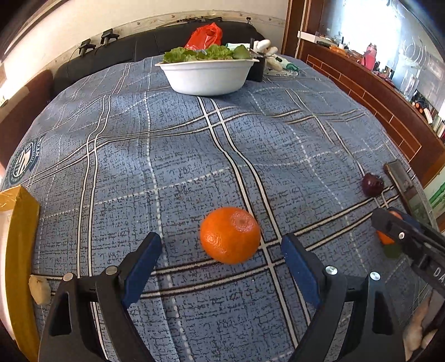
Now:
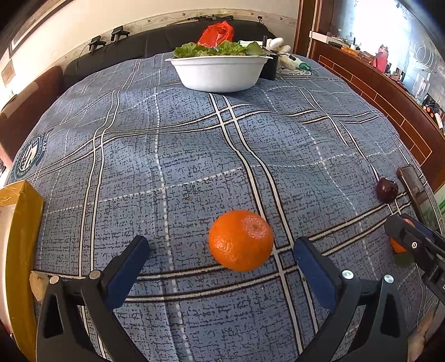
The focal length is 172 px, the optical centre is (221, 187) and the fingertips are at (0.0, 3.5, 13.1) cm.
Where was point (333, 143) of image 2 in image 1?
[318, 141]
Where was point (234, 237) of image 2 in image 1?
[222, 232]
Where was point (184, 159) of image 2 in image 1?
[175, 161]
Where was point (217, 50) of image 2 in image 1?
[205, 53]
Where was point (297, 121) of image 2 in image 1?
[283, 121]
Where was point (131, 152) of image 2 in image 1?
[124, 155]
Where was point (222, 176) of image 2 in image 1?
[211, 176]
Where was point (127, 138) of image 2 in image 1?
[120, 142]
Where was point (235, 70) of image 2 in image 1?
[222, 74]
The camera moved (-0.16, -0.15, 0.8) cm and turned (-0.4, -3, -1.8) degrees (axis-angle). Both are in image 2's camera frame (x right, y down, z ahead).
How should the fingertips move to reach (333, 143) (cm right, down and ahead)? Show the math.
In image 1: (318, 141)
Lens distortion: too large to triangulate
Estimated depth ~ 15.7 cm
Right of the camera ~ 12.4 cm
Down from the camera ~ -4.9 cm
From the fingertips = (right, down, depth) - fingertips = (12.4, -4.9, 15.7) - (0.0, 3.5, 13.1) = (12.4, -8.4, 2.6) cm
Between the fingers? no
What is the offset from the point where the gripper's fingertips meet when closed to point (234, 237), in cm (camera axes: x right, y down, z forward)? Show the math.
In image 1: (222, 232)
Lens distortion: small
Corrected for the turn = (222, 232) rotated by (0.4, 3, 1.8) degrees = (230, 231)
Disparity in y = 231 - 237 = -6 px, too small to triangulate
Estimated depth ~ 8.3 cm
Right of the camera = (x - centre x) * depth / focal length = (234 - 221) * 8.3 / 172 = 0.6 cm
Down from the camera = (y - centre y) * depth / focal length = (237 - 187) * 8.3 / 172 = 2.4 cm
From the fingertips = (right, down, depth) - fingertips = (0.6, 2.4, 8.3) - (0.0, 3.5, 13.1) = (0.6, -1.1, -4.8) cm
Between the fingers? no
